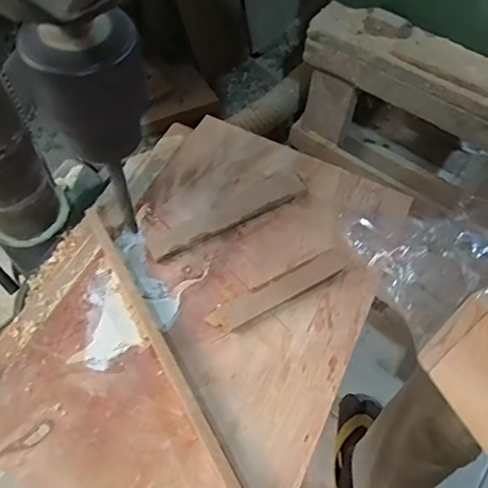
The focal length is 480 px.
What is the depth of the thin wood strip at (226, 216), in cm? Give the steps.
Opposite edges: (148, 249), (299, 178)
Physical span ≈ 16.5 cm
Span in pixels = √((299 − 148)² + (249 − 178)²) = 167 px
Distance = focal length × physical span / span in pixels = 480 × 16.5 / 167 = 47.4 cm
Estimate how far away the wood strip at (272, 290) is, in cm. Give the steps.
Opposite edges: (210, 325), (344, 254)
Physical span ≈ 13.6 cm
Span in pixels = √((344 − 210)² + (325 − 254)²) = 152 px
Distance = focal length × physical span / span in pixels = 480 × 13.6 / 152 = 42.9 cm
